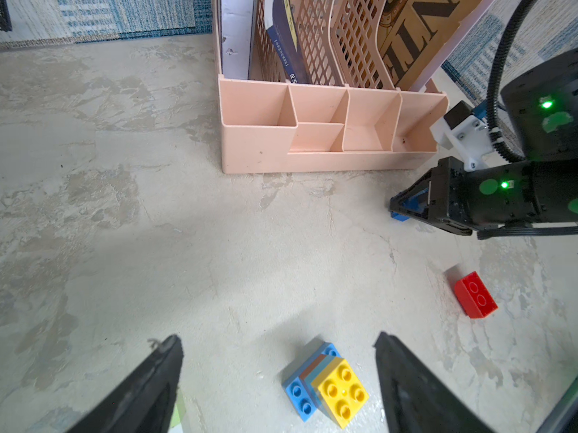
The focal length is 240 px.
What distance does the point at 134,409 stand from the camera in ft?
0.212

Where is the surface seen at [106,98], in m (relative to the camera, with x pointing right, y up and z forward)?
(-0.257, 0.155, 0.332)

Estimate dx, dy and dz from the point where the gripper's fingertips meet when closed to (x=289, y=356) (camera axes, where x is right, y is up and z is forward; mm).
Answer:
(2, -91, 165)

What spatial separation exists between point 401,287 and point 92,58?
54.2 cm

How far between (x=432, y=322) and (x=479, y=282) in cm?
8.5

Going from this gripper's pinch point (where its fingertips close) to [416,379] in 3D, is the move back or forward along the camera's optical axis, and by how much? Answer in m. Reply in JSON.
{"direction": "back", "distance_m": 0.020}

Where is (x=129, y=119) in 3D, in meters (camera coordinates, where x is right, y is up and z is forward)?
(-0.220, 0.126, 0.328)

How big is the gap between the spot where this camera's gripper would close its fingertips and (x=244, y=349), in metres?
0.183

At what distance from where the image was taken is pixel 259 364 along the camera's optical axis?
0.253 meters

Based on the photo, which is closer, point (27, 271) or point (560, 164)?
point (560, 164)

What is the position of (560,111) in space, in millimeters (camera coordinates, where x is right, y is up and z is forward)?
(181, 66, 163)

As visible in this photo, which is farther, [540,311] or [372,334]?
[540,311]

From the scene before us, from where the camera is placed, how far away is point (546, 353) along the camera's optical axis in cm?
34.2

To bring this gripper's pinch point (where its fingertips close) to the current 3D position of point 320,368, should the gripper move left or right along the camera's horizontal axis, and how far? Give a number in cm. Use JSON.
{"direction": "right", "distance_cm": 3.0}

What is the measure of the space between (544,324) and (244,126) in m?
0.487

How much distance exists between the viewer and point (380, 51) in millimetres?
387

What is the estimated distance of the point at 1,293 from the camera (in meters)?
0.225

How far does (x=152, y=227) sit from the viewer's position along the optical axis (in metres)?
0.280

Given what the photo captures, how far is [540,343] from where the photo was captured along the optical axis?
345 millimetres

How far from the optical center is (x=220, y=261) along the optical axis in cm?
28.2

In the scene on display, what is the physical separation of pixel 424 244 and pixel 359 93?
0.221 meters

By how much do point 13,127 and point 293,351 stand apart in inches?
16.41

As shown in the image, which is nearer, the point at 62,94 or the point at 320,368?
the point at 320,368

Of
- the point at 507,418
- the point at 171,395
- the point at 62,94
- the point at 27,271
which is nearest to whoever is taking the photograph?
the point at 171,395

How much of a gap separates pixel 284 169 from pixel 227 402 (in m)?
0.255

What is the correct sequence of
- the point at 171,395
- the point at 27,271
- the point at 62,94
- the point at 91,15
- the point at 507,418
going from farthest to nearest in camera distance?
the point at 91,15, the point at 62,94, the point at 507,418, the point at 27,271, the point at 171,395

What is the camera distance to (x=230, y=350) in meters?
0.251
